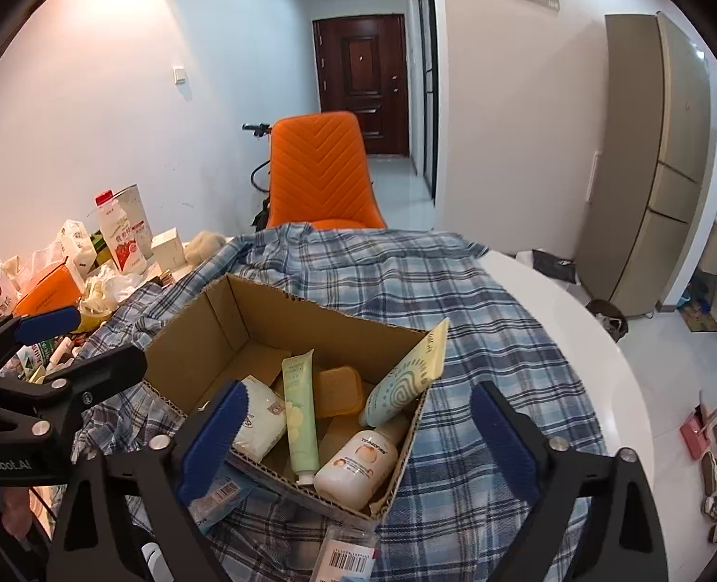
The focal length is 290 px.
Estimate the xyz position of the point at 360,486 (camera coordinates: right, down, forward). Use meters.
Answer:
(0.001, 0.123, 0.153)

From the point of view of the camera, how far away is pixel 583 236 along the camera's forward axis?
138.9cm

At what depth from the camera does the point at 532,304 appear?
1.135ft

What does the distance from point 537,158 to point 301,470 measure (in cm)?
168.3

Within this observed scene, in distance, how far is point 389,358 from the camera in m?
0.228

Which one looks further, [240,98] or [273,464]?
[240,98]

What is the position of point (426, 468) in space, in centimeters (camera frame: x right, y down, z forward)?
(5.7, 14.6, 20.1)

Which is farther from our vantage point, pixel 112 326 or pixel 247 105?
pixel 247 105

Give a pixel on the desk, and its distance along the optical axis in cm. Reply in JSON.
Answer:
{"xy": [588, 345], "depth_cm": 28.0}

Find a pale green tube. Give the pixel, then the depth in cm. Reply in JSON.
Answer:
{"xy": [300, 417], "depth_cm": 20.6}

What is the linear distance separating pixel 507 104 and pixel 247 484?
5.382 feet

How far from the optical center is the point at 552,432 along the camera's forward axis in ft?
0.673

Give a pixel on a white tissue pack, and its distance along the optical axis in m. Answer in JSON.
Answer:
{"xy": [260, 417], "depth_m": 0.200}

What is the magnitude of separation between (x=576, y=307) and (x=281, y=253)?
0.454 m

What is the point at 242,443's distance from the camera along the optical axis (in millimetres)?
174

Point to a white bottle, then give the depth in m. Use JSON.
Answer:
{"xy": [358, 464], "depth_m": 0.163}

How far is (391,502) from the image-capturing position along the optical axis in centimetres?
11.3

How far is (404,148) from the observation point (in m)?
3.721

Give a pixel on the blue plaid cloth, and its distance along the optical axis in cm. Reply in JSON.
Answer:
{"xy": [476, 326], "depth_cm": 32.4}

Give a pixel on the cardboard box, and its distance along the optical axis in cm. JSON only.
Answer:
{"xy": [203, 335], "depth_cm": 24.9}

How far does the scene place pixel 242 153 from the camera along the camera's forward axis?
1.650 metres

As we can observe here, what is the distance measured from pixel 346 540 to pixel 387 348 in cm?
15.1

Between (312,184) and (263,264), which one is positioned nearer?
(263,264)
